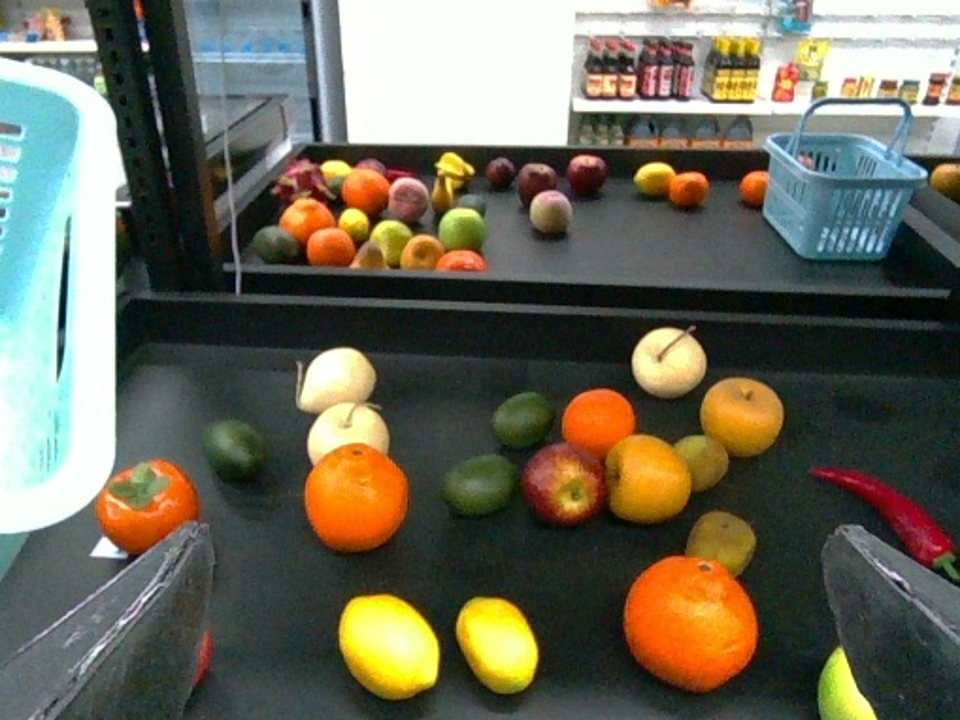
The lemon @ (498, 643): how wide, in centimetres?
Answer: The lemon @ (498, 643) has a width of 5.8 centimetres.
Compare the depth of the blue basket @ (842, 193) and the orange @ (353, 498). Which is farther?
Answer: Between the blue basket @ (842, 193) and the orange @ (353, 498), the more distant from the lens is the blue basket.
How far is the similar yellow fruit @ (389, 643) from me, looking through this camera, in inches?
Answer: The depth of the similar yellow fruit @ (389, 643) is 22.3 inches.
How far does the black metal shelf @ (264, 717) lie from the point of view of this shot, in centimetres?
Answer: Looking through the camera, the black metal shelf @ (264, 717) is about 57.2 centimetres away.
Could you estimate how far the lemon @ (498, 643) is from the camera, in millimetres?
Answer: Seen from the camera, the lemon @ (498, 643) lies at a depth of 576 millimetres.
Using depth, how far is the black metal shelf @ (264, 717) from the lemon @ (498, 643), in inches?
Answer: distance from the black metal shelf @ (264, 717) to the lemon @ (498, 643) is roughly 7.4 inches
